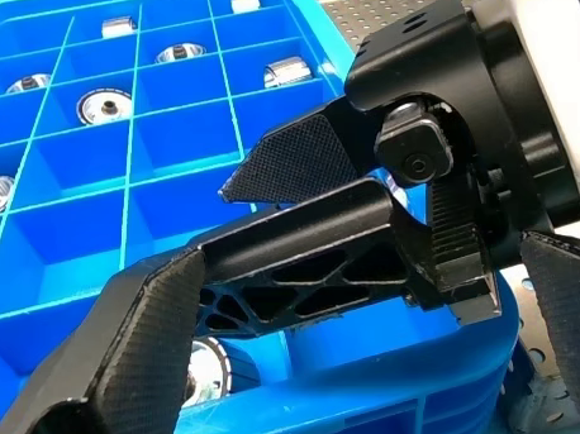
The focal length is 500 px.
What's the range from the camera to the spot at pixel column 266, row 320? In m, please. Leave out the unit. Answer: 0.111
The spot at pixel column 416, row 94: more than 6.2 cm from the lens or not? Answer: yes
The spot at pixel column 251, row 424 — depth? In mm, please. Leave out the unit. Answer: 124
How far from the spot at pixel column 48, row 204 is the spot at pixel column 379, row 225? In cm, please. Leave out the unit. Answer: 17.6
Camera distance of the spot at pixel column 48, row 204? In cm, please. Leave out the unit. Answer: 22.0
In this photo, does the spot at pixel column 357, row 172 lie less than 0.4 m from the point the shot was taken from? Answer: yes
